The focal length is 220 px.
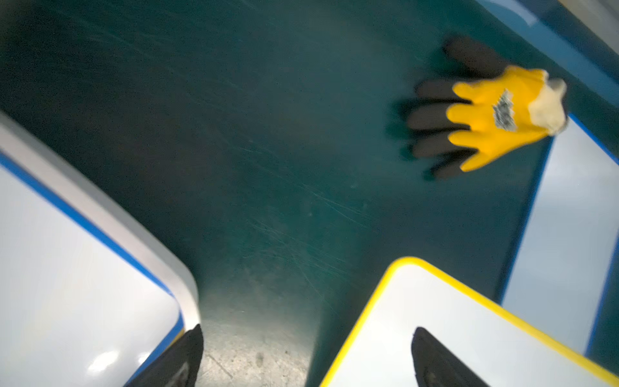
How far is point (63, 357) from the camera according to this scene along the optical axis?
161 millimetres

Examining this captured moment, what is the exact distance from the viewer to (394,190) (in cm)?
24.3

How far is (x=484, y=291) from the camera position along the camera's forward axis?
0.283 m

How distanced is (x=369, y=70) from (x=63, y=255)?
30.7cm

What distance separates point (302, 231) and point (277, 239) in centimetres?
2.6

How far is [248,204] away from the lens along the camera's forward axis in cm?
20.0

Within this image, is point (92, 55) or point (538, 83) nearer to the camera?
point (92, 55)

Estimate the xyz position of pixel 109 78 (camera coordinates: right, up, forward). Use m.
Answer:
(-0.155, 0.092, 0.170)

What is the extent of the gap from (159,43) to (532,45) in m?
0.455

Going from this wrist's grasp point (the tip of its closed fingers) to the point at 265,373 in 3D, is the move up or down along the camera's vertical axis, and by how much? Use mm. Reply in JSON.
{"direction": "down", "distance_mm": 103}

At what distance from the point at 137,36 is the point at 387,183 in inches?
10.14

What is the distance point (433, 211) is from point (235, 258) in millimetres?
228

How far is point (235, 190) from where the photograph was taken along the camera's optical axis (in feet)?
0.646

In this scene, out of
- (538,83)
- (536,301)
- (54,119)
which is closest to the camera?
(54,119)

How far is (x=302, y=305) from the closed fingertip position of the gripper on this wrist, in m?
0.129

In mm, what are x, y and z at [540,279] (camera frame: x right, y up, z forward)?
(339, -103, 312)

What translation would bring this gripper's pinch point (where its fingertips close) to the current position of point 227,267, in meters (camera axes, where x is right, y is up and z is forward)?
(-0.072, -0.005, 0.100)

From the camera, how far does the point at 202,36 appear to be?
187 millimetres

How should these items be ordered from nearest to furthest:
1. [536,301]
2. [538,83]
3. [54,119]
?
[54,119] → [538,83] → [536,301]

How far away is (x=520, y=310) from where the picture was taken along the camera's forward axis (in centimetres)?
30.4

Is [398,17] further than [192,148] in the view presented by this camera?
Yes

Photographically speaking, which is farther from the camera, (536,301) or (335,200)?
(536,301)

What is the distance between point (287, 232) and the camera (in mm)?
210

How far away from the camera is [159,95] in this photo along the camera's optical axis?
7.06 inches

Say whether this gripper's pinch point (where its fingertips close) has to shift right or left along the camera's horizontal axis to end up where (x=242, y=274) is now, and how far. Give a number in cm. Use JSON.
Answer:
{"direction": "left", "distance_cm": 5.9}

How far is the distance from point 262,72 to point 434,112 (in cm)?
17.1

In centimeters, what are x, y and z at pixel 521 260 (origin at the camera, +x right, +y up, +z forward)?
(30.0, -7.4, 30.1)
